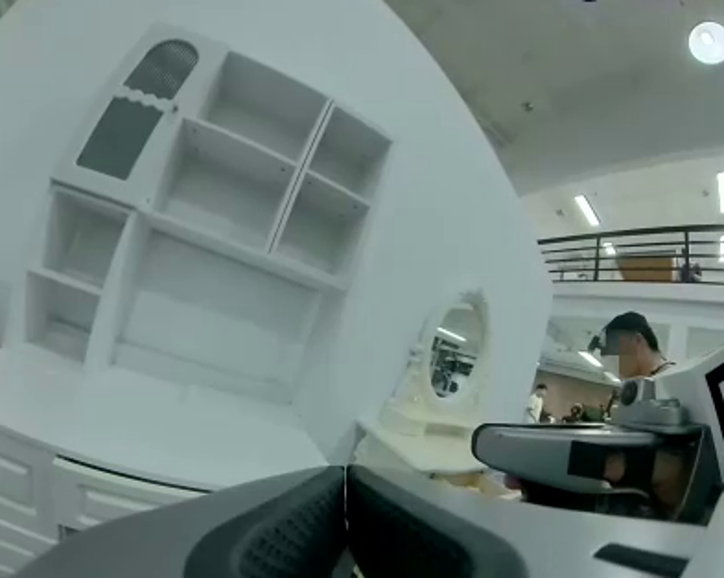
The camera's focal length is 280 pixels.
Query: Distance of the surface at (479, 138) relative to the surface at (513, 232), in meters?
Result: Looks like 0.750 m.
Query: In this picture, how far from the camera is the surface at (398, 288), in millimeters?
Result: It's 1468 mm away.
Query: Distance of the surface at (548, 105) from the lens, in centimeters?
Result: Somewhere near 458.1 cm.
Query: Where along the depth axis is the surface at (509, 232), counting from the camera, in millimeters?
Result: About 2034 mm.
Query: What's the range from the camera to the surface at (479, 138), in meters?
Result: Estimated at 1.929 m.
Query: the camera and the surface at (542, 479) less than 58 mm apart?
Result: no
